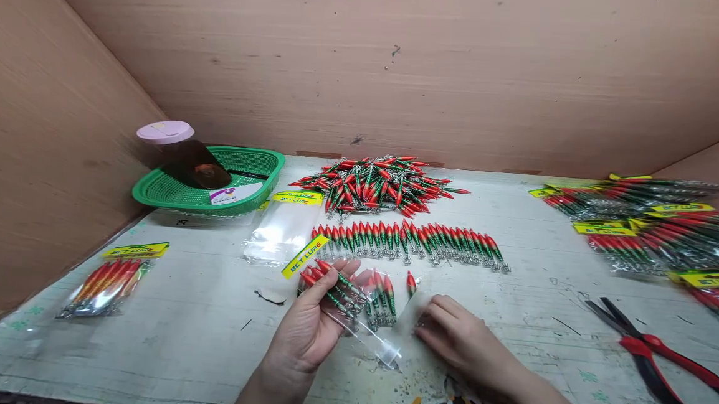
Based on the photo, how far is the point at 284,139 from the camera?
0.488 metres

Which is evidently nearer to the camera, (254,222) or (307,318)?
(307,318)

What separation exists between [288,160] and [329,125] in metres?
0.191

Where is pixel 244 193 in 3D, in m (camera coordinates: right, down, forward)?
(-0.275, -0.027, 0.461)

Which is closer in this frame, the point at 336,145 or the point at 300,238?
the point at 300,238

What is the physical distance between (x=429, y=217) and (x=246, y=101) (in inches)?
20.62

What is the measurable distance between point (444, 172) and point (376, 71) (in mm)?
367

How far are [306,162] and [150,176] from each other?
34.8cm

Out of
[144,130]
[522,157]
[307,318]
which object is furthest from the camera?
[522,157]

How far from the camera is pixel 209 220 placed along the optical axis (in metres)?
0.436

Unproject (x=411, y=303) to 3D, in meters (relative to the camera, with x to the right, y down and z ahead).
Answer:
(0.085, 0.219, 0.321)

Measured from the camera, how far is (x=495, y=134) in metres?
0.432

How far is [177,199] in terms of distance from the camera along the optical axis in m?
0.459

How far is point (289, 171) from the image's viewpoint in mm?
553

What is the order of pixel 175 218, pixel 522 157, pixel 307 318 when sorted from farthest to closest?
pixel 522 157
pixel 175 218
pixel 307 318

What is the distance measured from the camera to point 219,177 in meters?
0.492

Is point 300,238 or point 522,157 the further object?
point 522,157

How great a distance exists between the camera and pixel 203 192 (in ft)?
1.635

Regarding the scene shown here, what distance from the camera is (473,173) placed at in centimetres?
57.5

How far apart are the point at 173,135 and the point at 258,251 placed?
0.322 metres

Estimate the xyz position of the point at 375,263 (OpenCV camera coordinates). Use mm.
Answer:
(30, 155, 374)

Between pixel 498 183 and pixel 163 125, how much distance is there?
2.643ft

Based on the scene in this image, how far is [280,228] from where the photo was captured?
0.413m
